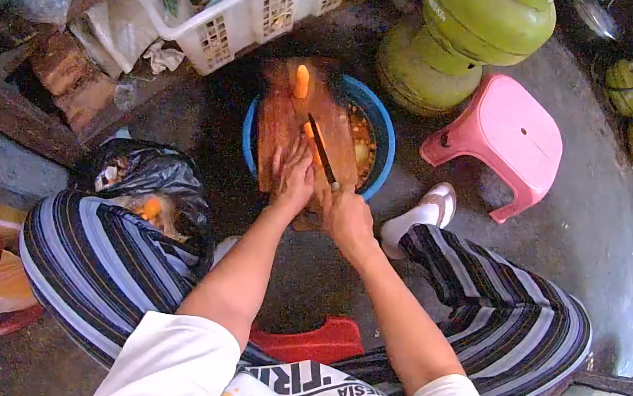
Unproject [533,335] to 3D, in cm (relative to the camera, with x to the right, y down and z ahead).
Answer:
(28.1, 18.5, 31.5)

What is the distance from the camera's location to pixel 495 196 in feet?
2.59

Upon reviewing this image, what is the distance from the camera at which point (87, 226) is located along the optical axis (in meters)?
0.23

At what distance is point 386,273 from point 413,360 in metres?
0.12

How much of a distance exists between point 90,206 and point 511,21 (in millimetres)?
593

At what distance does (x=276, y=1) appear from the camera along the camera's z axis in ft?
1.31

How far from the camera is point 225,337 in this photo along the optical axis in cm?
27.0

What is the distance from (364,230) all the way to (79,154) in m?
0.48

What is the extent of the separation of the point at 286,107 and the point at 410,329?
0.46 metres

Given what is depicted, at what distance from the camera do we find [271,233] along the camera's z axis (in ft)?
1.47

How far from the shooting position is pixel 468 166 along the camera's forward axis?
80.0 centimetres

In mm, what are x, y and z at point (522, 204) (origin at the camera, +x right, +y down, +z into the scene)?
(507, 25, 667)

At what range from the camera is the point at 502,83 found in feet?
2.08

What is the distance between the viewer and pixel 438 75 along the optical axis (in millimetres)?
618

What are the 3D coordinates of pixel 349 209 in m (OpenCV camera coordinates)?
(0.049, 0.018, 0.472)

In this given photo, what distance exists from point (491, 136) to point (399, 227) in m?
0.28

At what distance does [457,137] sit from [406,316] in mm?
465

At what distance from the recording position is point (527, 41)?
386mm
